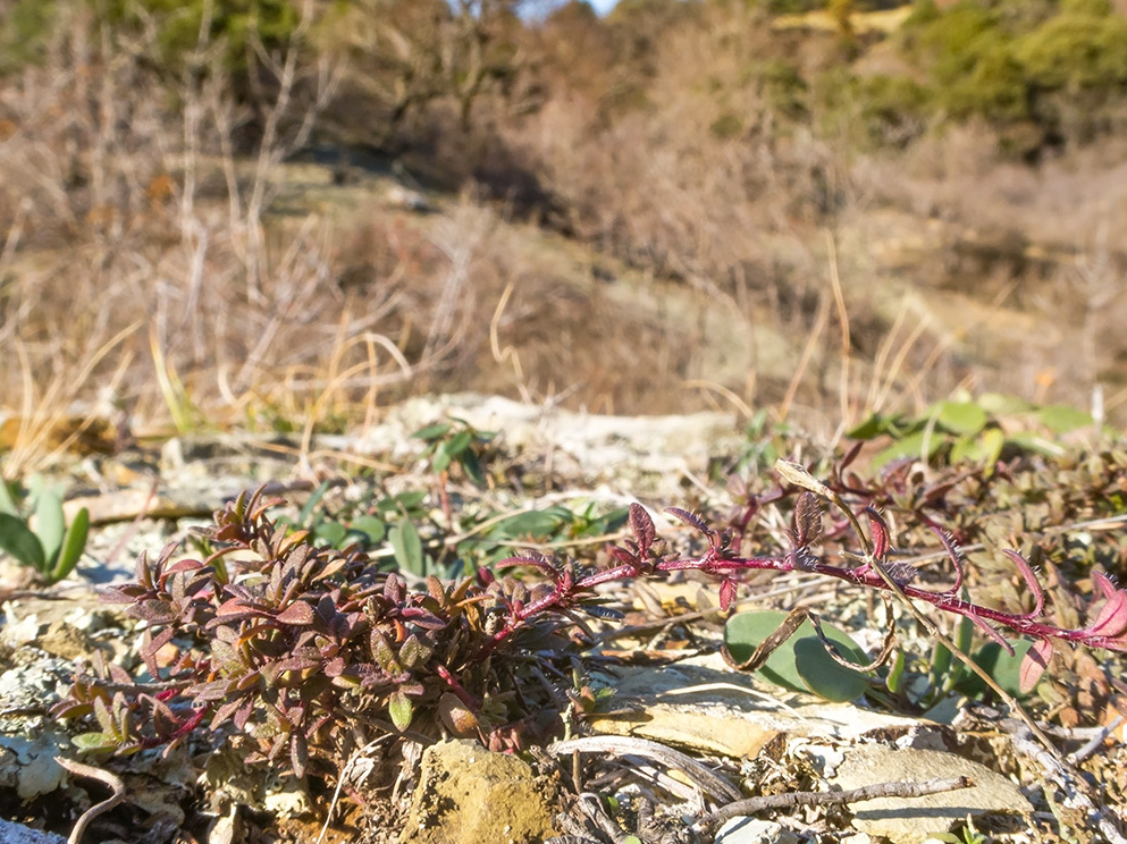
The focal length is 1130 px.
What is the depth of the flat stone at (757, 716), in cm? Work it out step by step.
Edges: (616, 668), (913, 724)
Actual span ~ 5.9 cm
Span in pixels = sqrt((913 - 616)**2 + (724 - 668)**2) = 302 px
Depth = focal length * actual span / span in pixels = 1130 * 5.9 / 302 = 22.1 cm
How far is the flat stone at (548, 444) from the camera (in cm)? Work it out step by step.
Edges: (373, 428), (720, 454)
Actual span ~ 15.4 cm
Span in pixels = sqrt((720 - 373)**2 + (454 - 428)**2) = 348 px
Depth = focal length * actual span / span in pixels = 1130 * 15.4 / 348 = 50.0 cm
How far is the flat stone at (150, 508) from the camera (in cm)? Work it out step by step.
Edges: (69, 516), (206, 507)
Actual span ~ 4.5 cm
Span in pixels = sqrt((206 - 69)**2 + (516 - 507)**2) = 137 px
Depth = focal length * actual span / span in pixels = 1130 * 4.5 / 137 = 37.1 cm
